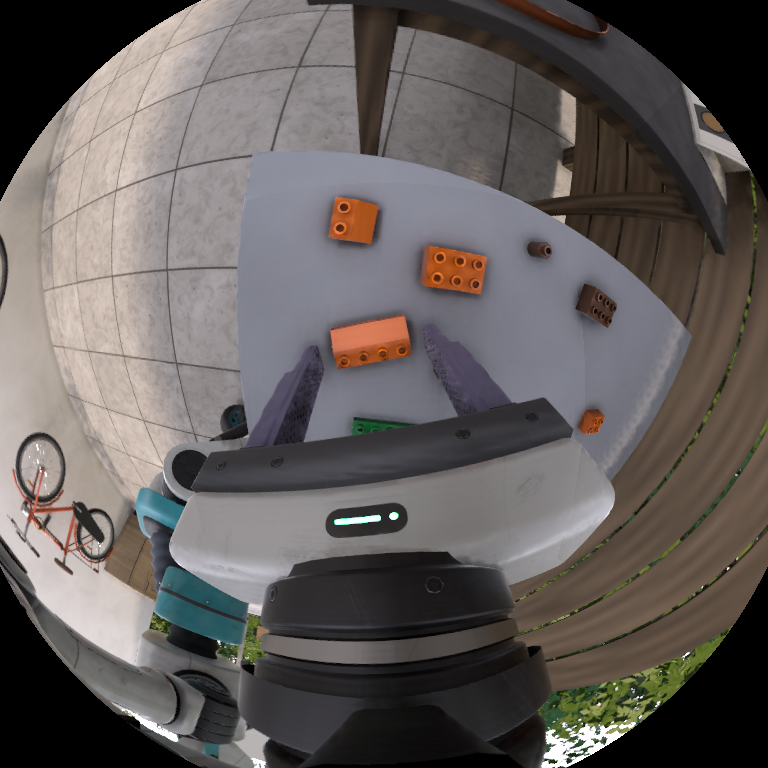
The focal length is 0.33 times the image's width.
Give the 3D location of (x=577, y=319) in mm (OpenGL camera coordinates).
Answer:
(216, 72, -222)

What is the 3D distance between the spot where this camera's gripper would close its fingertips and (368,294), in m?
0.045

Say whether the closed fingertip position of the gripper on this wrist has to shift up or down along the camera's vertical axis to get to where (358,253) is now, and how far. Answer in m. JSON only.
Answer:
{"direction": "up", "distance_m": 0.075}

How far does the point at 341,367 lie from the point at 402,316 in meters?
0.067

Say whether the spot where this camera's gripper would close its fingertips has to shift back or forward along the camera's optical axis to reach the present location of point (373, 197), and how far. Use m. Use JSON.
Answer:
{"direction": "back", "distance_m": 0.042}

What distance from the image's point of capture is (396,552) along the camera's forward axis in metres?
0.045

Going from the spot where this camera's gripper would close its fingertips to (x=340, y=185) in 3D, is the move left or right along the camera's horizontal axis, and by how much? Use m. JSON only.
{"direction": "left", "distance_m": 0.024}

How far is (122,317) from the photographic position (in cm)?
80.4

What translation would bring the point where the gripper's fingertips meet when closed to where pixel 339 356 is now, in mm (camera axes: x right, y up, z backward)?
(-27, -7, -4)

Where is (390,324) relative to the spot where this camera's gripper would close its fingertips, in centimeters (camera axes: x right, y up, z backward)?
(1.5, 2.0, -0.2)

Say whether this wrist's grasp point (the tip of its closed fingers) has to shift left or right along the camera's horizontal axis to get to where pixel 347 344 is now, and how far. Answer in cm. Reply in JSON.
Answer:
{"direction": "left", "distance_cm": 2.0}

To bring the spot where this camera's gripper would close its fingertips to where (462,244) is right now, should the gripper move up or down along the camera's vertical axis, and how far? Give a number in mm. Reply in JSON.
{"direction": "up", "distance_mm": 87}

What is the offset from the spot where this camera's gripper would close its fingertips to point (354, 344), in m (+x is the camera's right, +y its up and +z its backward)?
(-0.014, 0.003, -0.002)

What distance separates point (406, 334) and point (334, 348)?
0.198ft

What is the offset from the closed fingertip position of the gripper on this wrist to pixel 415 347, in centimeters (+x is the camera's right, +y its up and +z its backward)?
(3.8, 0.4, -2.5)

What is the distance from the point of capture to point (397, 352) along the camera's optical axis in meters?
0.207

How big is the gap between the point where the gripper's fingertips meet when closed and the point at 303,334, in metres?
0.064

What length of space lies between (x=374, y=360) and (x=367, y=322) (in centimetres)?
3.3

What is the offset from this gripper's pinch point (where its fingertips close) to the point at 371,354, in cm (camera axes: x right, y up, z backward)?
(-0.1, -0.5, -0.5)

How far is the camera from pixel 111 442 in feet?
3.983
